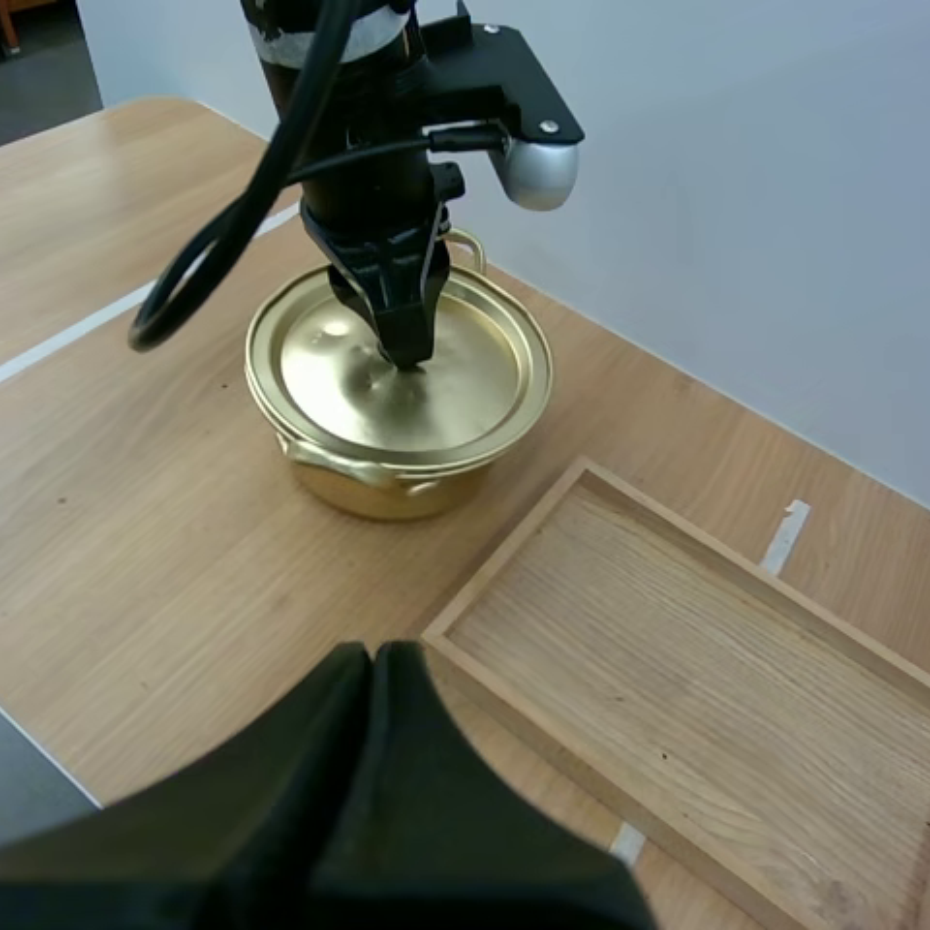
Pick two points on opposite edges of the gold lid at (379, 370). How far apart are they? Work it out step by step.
Physical size ≈ 16.7 cm
Edges: (247, 372), (551, 368)
Apparent size = √((551 − 247)² + (372 − 368)²) = 304 px
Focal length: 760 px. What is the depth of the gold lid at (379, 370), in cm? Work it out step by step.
Depth = focal length × physical size / apparent size = 760 × 16.7 / 304 = 41.8 cm
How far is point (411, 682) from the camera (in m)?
0.102
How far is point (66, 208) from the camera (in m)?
0.576
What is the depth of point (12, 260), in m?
0.530
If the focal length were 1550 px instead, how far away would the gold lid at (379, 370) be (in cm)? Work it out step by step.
Depth = focal length × physical size / apparent size = 1550 × 16.7 / 304 = 85.1 cm
